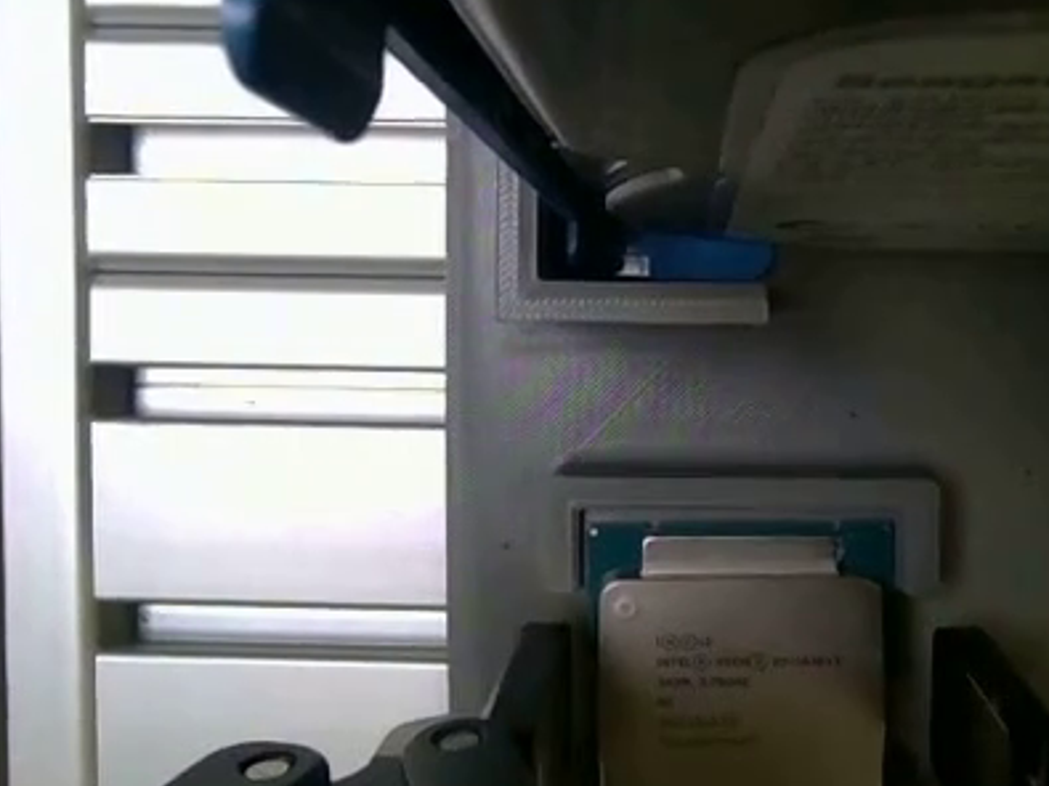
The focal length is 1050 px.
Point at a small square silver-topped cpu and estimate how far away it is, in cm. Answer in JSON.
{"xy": [742, 697], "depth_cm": 15.0}
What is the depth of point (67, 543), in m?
0.172
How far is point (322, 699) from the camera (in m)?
0.173
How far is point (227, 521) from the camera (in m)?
0.172
